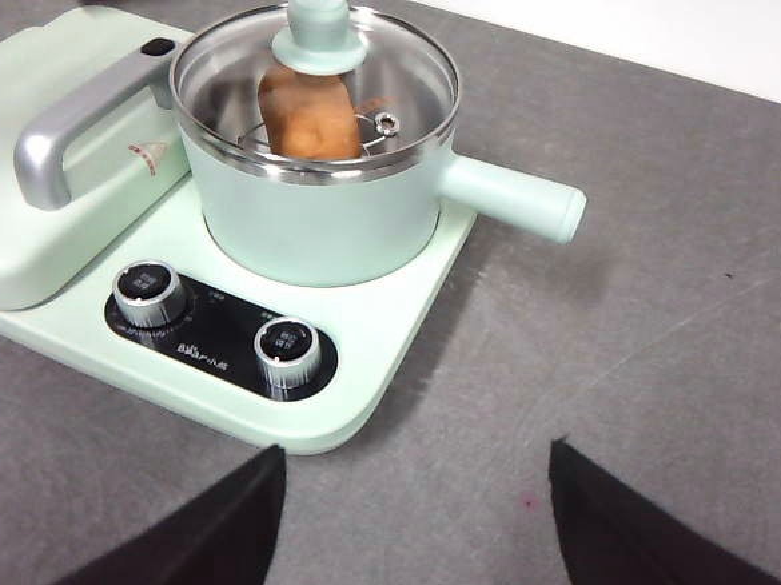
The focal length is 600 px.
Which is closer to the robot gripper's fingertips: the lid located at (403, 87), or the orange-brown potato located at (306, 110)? the orange-brown potato
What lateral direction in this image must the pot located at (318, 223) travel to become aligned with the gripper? right
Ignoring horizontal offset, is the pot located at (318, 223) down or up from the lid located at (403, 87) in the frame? down
